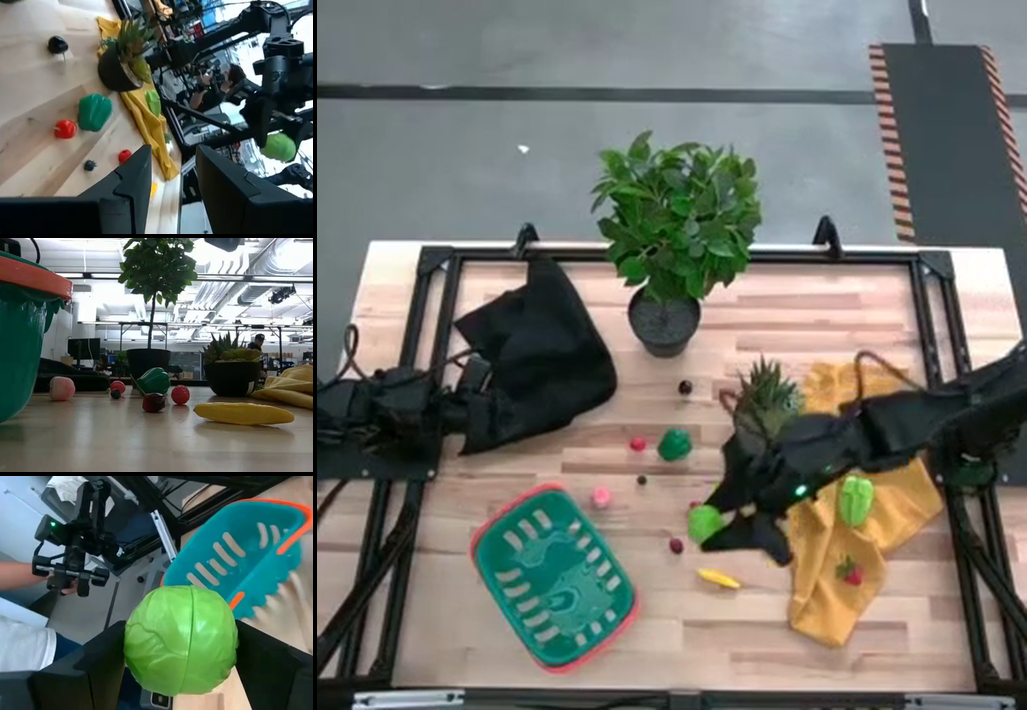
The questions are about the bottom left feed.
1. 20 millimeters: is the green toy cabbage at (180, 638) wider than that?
Yes.
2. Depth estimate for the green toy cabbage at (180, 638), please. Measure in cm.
8.2 centimeters.
